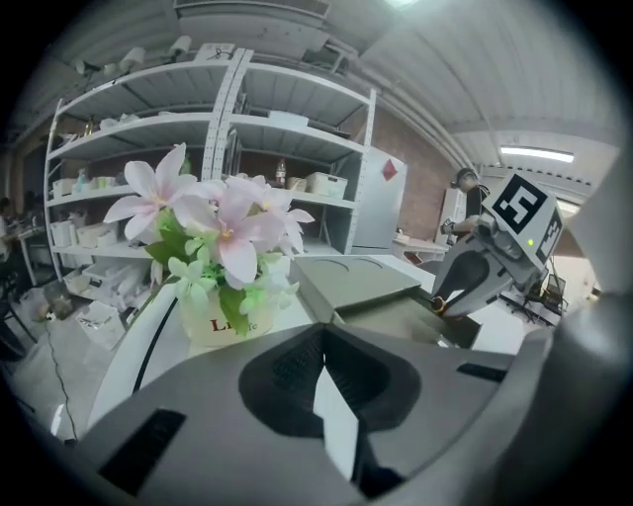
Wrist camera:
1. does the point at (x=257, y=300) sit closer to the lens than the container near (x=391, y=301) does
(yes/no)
Yes.
